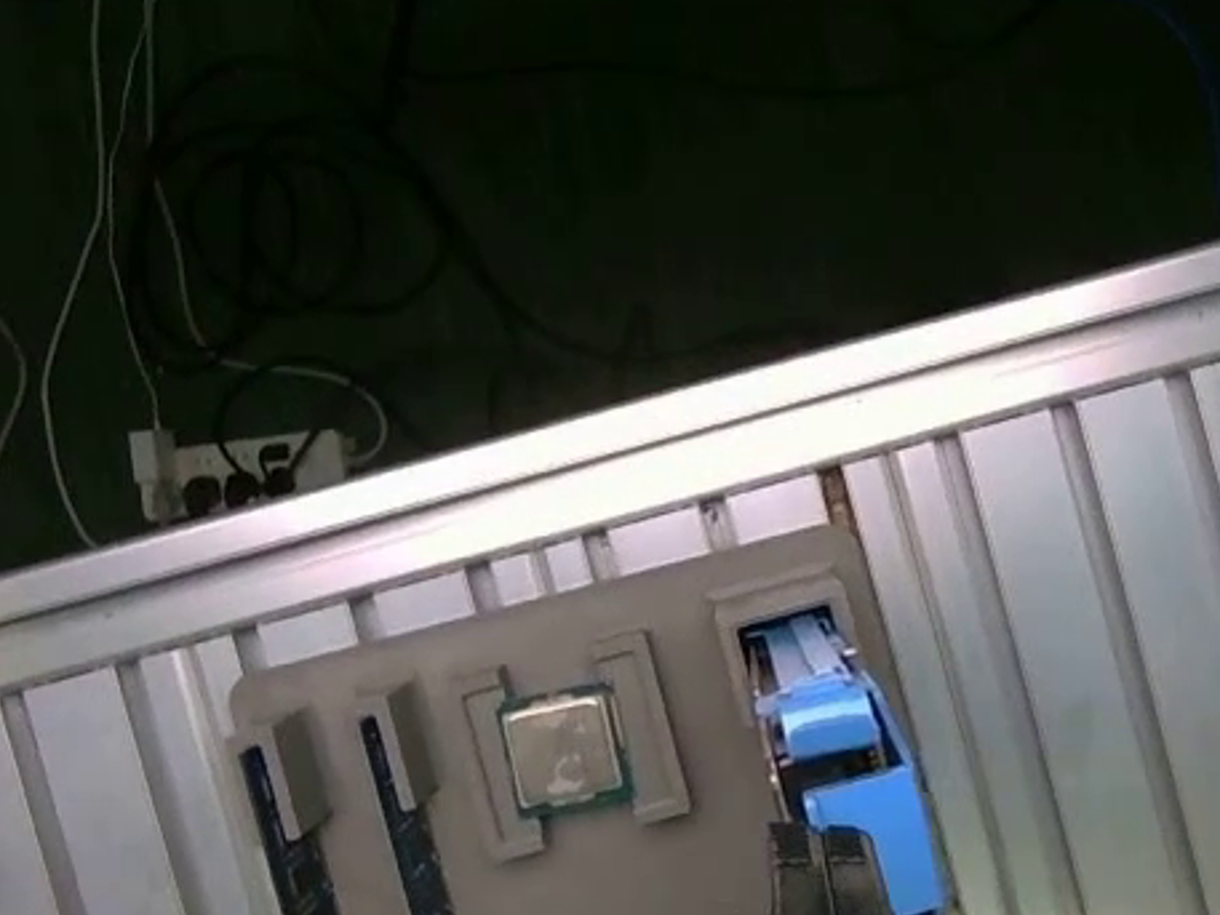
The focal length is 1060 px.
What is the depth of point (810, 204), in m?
1.172
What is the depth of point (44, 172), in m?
1.172
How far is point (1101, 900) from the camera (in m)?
0.349
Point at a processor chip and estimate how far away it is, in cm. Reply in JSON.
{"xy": [559, 753], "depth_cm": 32.5}
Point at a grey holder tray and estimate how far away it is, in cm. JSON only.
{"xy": [708, 585], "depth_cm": 33.9}
